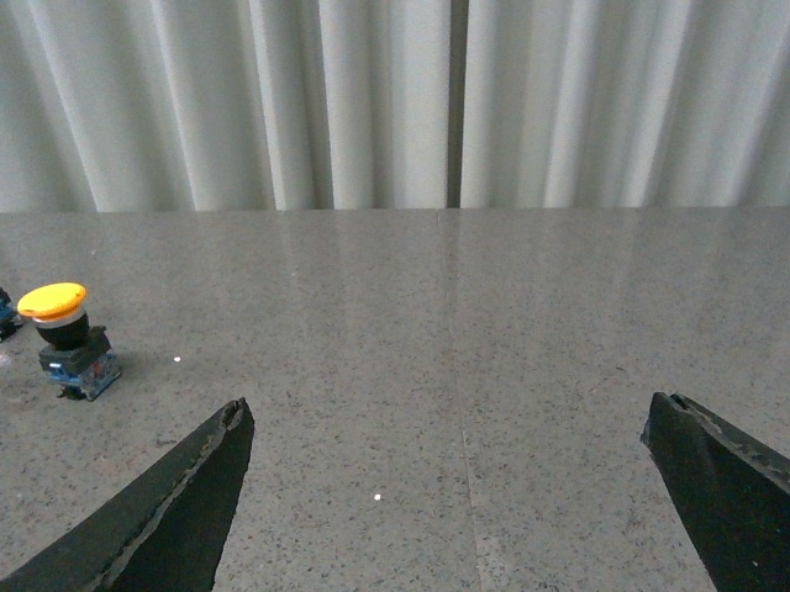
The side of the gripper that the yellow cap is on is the left.
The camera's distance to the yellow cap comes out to 31.3 cm.
